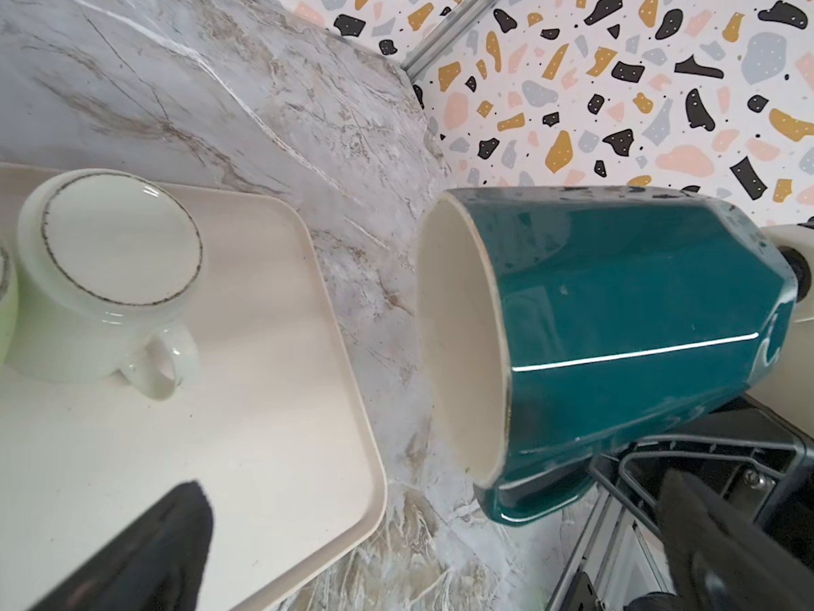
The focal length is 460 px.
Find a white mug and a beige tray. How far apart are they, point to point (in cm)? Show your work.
White mug: pixel (108, 238), depth ≈ 21.7 cm
Beige tray: pixel (76, 451), depth ≈ 23.7 cm
Difference across the image ≈ 10.7 cm
Depth difference = 23.7 - 21.7 = 2.0 cm
Distance = √(difference across the image² + depth difference²) = √(10.7² + 2.0²) = 10.9 cm
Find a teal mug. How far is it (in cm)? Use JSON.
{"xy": [605, 304], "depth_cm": 11.1}
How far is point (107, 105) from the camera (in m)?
0.34
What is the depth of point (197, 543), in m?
0.09
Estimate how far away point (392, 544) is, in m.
0.36
